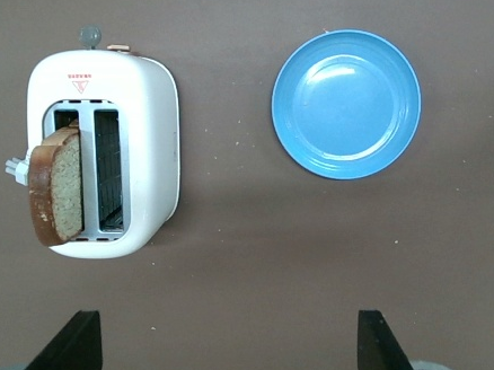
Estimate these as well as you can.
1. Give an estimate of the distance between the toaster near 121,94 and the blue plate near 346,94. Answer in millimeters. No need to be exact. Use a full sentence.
distance from the toaster near 121,94 to the blue plate near 346,94 is roughly 302 mm
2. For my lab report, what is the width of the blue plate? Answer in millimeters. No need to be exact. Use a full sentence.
Width-wise, the blue plate comes in at 197 mm.
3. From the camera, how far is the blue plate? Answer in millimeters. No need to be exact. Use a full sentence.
The range from the camera to the blue plate is 595 mm.
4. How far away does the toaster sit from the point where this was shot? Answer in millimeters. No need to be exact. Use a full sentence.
The toaster appears at a camera distance of 443 mm.
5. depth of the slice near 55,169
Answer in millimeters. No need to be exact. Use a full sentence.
From the viewpoint of this photo, the slice near 55,169 is 395 mm away.
